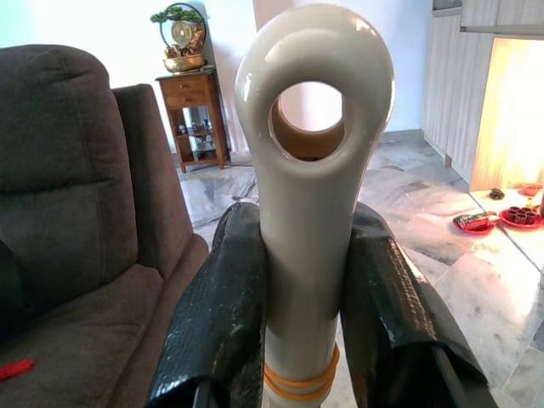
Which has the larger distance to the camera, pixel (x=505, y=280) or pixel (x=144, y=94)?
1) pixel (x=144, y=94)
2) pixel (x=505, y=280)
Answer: 2) pixel (x=505, y=280)
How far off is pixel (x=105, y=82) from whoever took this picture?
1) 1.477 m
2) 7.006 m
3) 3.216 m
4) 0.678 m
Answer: 4) 0.678 m
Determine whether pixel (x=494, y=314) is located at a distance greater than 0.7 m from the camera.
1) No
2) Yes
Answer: 2) Yes
